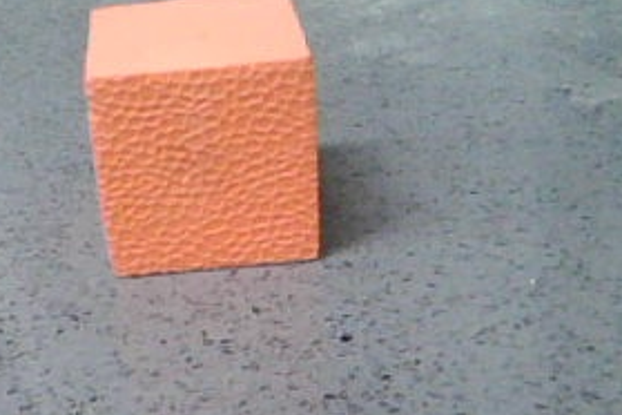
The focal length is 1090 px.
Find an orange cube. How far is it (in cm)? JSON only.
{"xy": [199, 79], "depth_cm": 28.5}
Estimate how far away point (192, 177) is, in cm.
30.1
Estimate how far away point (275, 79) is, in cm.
28.4
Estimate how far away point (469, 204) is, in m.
0.336
